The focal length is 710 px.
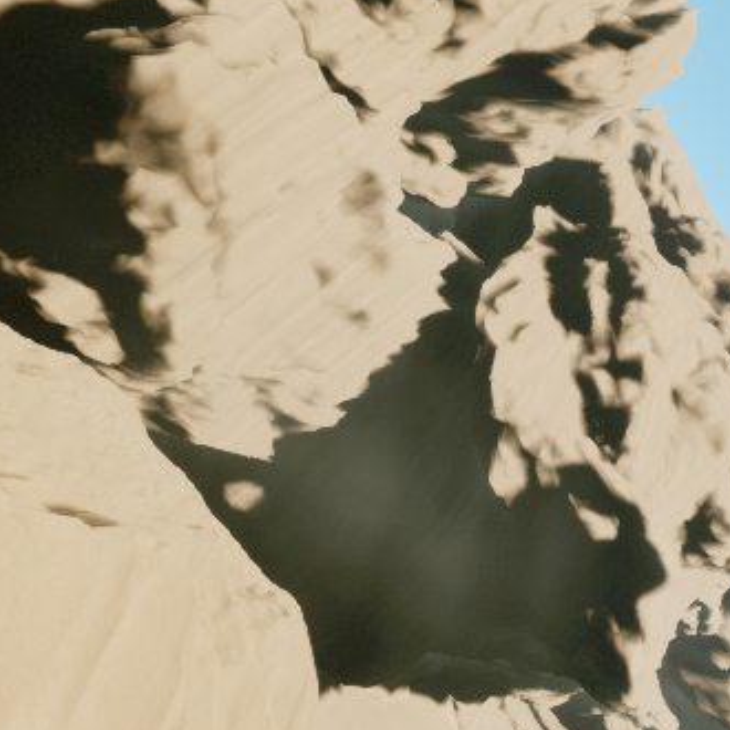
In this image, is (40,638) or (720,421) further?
(720,421)

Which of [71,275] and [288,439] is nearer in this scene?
[71,275]

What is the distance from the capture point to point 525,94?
37930 mm

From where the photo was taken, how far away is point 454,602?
34662 millimetres

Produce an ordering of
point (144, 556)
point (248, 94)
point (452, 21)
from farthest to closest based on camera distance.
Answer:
point (452, 21) → point (248, 94) → point (144, 556)

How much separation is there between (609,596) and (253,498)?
16.8 m

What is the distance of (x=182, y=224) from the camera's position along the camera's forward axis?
91.7ft

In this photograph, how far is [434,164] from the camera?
4545 cm

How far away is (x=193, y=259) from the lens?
28425 millimetres

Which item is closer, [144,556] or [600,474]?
[144,556]

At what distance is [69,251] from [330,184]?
10272 millimetres

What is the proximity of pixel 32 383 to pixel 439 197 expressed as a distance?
110ft

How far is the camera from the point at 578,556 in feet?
106

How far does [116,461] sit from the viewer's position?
16.7 metres

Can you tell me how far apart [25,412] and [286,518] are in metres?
19.9

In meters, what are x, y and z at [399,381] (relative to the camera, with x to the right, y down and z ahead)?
(2.03, 0.72, 37.48)

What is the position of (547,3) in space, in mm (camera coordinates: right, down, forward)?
(9005, -17889, 32390)

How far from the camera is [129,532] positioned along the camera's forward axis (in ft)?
21.6

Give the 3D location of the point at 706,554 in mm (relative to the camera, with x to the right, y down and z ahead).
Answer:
(20659, 11296, 41115)

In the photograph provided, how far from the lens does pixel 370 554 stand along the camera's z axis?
36.1 metres

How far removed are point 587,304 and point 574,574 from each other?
16.7 metres

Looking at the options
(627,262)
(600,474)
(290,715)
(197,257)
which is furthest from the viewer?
(627,262)

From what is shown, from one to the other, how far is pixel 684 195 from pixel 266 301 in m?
41.4
